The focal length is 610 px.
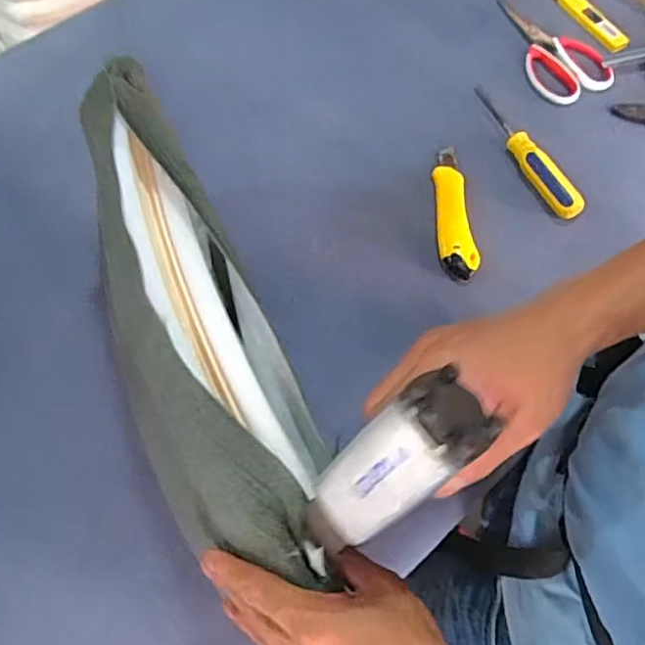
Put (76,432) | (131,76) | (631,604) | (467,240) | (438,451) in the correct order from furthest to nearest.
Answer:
(467,240) → (76,432) → (131,76) → (631,604) → (438,451)

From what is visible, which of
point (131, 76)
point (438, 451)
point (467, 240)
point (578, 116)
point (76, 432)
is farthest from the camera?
point (578, 116)

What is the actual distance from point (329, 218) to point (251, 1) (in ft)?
1.13

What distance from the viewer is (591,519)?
14.75 inches

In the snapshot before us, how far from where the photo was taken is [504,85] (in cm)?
73.3

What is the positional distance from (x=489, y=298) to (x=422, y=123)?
0.766 ft

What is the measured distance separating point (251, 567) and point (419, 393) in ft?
0.54

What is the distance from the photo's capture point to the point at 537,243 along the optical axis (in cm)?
64.0

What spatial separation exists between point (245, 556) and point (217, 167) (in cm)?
43.2

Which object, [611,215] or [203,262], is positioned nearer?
[203,262]

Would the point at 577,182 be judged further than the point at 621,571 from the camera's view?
Yes

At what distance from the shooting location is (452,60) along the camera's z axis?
74.8 centimetres

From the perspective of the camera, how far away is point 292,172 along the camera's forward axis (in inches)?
25.96

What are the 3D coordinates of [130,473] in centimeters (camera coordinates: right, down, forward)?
(-17.2, 13.5, 54.6)

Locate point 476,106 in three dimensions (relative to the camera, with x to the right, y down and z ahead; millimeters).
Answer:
(184, -259, 718)

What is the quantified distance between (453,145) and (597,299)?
1.377ft

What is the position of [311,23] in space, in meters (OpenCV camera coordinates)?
(-0.014, -0.375, 0.753)

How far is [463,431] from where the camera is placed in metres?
0.26

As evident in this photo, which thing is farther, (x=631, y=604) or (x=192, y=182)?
(x=192, y=182)

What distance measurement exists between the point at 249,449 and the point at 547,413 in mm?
164

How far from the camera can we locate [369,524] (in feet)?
0.94

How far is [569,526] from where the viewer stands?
0.41 metres

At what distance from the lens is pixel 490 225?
649 millimetres
